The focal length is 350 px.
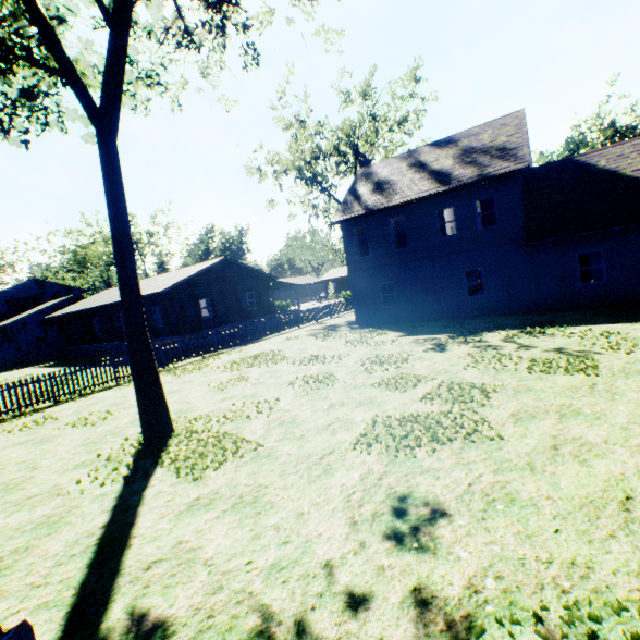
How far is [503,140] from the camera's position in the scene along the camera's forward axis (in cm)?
1897

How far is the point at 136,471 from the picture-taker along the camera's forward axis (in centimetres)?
668

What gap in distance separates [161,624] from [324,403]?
19.0 ft

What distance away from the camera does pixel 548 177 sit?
19.3m

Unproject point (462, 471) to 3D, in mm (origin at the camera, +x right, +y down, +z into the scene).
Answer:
(2020, 2150, 4994)

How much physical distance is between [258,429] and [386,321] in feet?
50.4

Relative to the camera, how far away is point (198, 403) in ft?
35.6

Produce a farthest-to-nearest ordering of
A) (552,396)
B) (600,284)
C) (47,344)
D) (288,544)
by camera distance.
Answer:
(47,344) > (600,284) > (552,396) > (288,544)

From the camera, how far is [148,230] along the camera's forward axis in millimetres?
62370

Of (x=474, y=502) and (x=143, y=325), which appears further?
(x=143, y=325)

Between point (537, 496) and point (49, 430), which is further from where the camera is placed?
point (49, 430)

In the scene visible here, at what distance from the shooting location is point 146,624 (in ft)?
11.2

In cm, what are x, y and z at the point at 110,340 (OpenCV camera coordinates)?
(-1908, 179, 3185)

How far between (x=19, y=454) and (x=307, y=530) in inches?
347

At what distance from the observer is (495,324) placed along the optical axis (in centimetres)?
1543

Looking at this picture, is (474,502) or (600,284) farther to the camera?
(600,284)

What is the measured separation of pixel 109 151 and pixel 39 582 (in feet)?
25.2

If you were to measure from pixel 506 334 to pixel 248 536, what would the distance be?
1182 centimetres

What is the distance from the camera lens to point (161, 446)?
7.83 metres

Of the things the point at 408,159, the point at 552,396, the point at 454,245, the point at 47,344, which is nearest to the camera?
the point at 552,396

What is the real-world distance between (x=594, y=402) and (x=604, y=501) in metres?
3.11

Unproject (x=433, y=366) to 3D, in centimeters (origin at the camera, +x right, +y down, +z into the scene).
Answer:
(345, 138, 1056)

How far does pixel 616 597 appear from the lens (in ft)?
9.56
